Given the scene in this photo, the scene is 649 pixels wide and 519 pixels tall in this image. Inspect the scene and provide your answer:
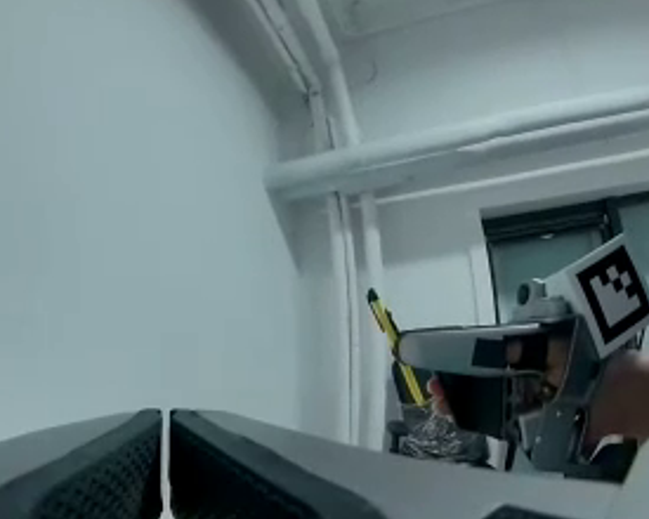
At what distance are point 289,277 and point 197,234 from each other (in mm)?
1001

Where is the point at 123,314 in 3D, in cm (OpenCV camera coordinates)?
(-51.8, 15.9, 83.8)

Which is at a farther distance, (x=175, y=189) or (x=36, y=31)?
(x=175, y=189)

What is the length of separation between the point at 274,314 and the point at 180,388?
893mm

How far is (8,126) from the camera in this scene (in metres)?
0.517

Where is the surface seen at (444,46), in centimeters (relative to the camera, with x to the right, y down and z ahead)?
(89.1, -136.6, 230.7)

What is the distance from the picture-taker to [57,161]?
65.2 cm

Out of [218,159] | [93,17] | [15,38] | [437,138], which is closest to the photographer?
[15,38]

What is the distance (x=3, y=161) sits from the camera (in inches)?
19.94

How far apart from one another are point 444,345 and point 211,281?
1.141m

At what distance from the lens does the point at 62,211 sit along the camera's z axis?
65.9cm

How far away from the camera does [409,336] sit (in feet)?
0.979

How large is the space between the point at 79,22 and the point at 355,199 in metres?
1.804

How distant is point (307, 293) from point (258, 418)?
93.4 cm

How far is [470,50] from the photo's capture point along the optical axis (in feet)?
7.470

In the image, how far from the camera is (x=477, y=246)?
7.365 feet

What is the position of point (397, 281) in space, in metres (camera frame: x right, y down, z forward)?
(0.435, 0.133, 2.272)

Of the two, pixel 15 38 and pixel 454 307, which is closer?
pixel 15 38

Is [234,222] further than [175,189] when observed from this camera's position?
Yes

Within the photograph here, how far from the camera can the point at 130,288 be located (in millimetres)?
876

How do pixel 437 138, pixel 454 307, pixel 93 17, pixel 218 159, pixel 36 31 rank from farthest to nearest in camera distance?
pixel 454 307, pixel 437 138, pixel 218 159, pixel 93 17, pixel 36 31

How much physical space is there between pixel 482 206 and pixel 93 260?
7.130 ft

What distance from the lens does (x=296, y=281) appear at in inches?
91.15
